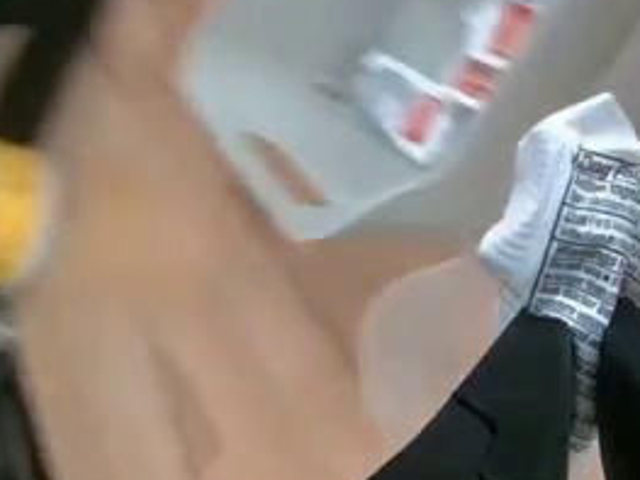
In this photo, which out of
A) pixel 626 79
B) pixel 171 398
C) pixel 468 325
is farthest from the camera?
pixel 171 398

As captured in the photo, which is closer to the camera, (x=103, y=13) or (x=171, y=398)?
(x=171, y=398)

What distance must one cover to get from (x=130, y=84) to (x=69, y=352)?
0.175m

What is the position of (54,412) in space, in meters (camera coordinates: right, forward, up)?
(-0.155, 0.540, -0.104)

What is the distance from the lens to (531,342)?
0.086m

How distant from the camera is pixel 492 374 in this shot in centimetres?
7.9

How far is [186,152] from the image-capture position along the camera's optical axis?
0.488m

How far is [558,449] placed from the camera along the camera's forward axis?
0.210ft

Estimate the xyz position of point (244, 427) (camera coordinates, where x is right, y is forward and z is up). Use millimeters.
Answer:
(-32, 393, -87)

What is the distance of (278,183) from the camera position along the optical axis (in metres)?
0.288

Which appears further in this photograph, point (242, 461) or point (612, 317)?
point (242, 461)

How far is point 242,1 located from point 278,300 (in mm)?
141

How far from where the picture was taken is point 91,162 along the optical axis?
0.579 metres

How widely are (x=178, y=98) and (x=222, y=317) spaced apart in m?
0.153

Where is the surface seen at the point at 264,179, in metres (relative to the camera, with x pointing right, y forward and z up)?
(-0.018, 0.291, 0.022)

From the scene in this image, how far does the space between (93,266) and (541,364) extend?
1.603 feet

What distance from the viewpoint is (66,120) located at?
2.057 feet

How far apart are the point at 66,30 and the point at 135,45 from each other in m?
0.088

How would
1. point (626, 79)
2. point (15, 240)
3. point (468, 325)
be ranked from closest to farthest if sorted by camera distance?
point (626, 79)
point (468, 325)
point (15, 240)

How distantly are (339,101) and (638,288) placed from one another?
10.81 inches

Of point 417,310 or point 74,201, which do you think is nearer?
point 417,310

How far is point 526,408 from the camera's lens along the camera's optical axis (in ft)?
0.232

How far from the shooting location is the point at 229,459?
39.6 centimetres
